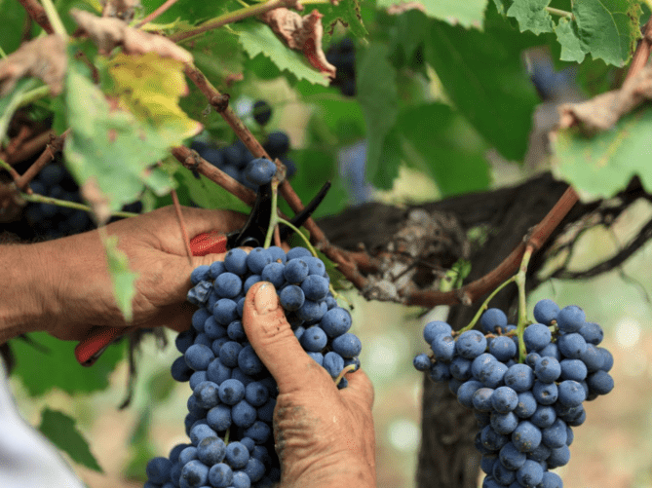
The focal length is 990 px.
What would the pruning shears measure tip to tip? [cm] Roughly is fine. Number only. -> 21
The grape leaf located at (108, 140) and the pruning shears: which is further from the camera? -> pruning shears
